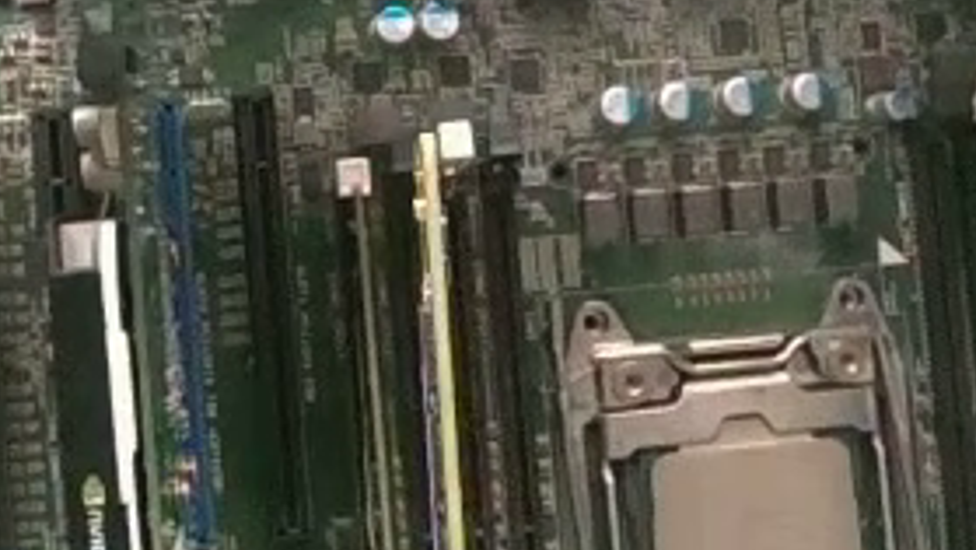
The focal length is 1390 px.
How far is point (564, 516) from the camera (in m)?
0.290
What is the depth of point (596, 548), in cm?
28.9
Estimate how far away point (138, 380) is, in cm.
21.7
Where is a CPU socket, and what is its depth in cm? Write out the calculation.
Position in the image: (746, 537)
Endpoints: (569, 544), (921, 516)
Size in pixels = √((921 - 569)² + (544 - 516)²) = 353 px
Physical size ≈ 7.6 cm
Depth = focal length × physical size / size in pixels = 1390 × 7.6 / 353 = 29.9 cm
